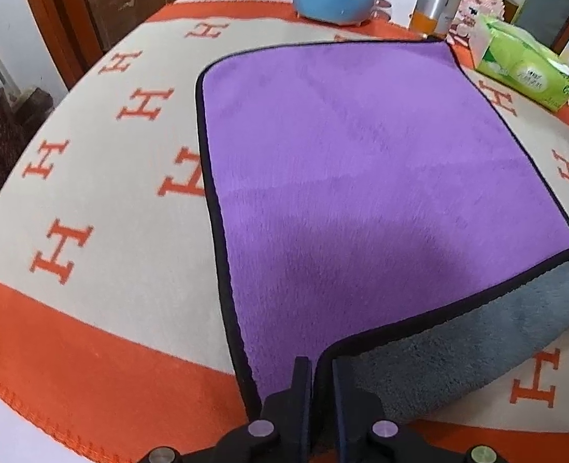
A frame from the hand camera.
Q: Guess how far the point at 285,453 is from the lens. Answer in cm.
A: 6.2 centimetres
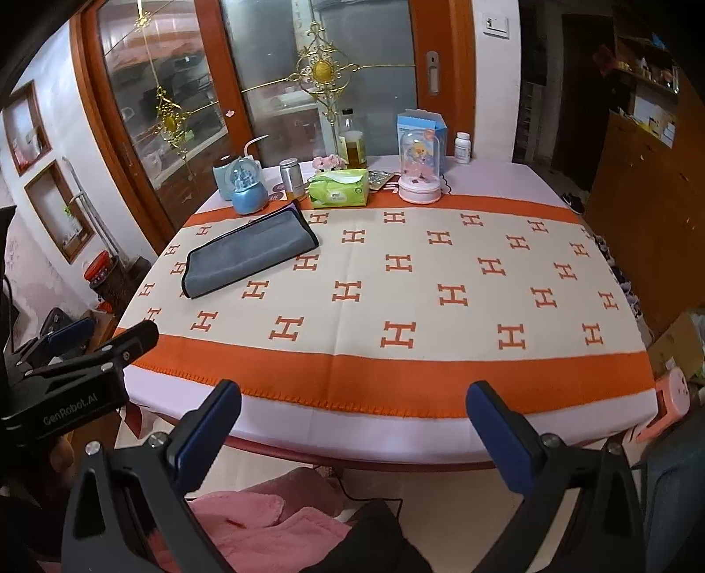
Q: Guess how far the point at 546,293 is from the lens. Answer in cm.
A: 39.3 centimetres
